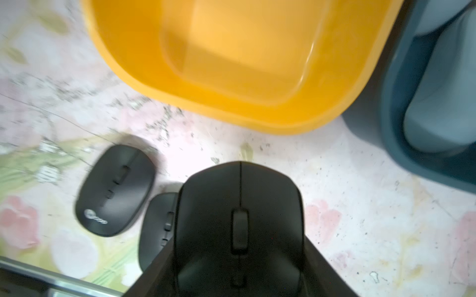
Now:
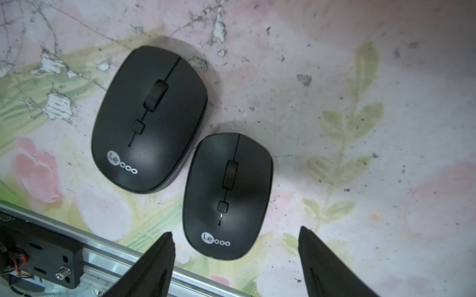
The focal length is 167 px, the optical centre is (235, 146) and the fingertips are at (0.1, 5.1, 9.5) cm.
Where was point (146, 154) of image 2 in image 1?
[113, 210]
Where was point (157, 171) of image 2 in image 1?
[121, 221]
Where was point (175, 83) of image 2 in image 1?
[134, 167]
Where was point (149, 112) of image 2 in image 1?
[116, 185]
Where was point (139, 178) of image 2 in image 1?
[107, 226]
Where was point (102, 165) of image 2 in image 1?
[80, 218]
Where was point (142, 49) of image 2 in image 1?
[115, 147]
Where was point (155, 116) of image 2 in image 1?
[120, 187]
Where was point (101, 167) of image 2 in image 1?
[78, 219]
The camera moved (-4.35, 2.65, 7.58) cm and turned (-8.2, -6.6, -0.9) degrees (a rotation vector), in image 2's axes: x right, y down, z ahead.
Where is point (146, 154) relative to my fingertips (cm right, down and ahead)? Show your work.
In image 1: (113, 210)
Lens distortion: small, but non-square pixels can throw off triangulation
Depth: about 10.1 cm
Right of the camera = (x - centre x) * depth / focal length = (146 - 235) * 10.1 / 167 = -5.4 cm
Down from the camera = (y - centre y) * depth / focal length = (154 - 146) * 10.1 / 167 = 0.5 cm
From the fingertips = (right, down, depth) - fingertips = (-5.4, 0.5, 10.1) - (0.1, 5.1, 9.5) = (-5.5, -4.6, 0.6) cm
Between the fingers? no
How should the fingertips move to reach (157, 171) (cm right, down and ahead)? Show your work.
In image 1: (121, 221)
Lens distortion: small, but non-square pixels can throw off triangulation
Depth: about 10.6 cm
Right of the camera = (x - centre x) * depth / focal length = (157 - 235) * 10.6 / 167 = -5.0 cm
Down from the camera = (y - centre y) * depth / focal length = (171 - 146) * 10.6 / 167 = 1.6 cm
From the fingertips = (right, down, depth) - fingertips = (-5.0, 1.6, 10.6) - (0.1, 5.1, 9.5) = (-5.1, -3.5, 1.1) cm
Between the fingers? no
